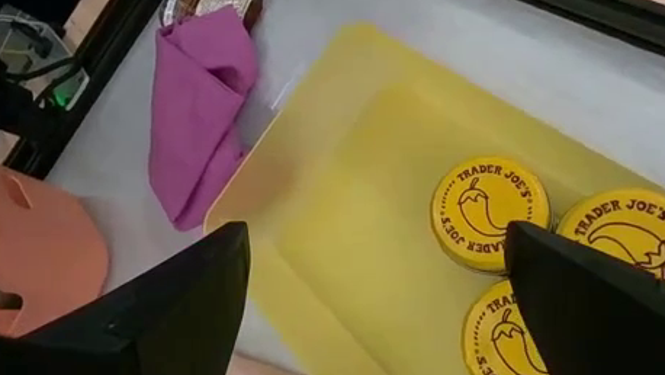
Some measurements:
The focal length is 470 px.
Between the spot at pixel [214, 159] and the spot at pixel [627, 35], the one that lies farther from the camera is the spot at pixel [214, 159].
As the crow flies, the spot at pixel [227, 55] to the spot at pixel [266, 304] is 23 centimetres.
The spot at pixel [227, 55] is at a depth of 42 centimetres.
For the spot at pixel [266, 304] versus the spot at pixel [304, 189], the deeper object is the spot at pixel [304, 189].
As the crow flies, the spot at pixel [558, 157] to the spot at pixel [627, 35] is 10 centimetres.
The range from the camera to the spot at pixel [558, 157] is 26 centimetres.
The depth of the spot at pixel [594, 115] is 28 centimetres.
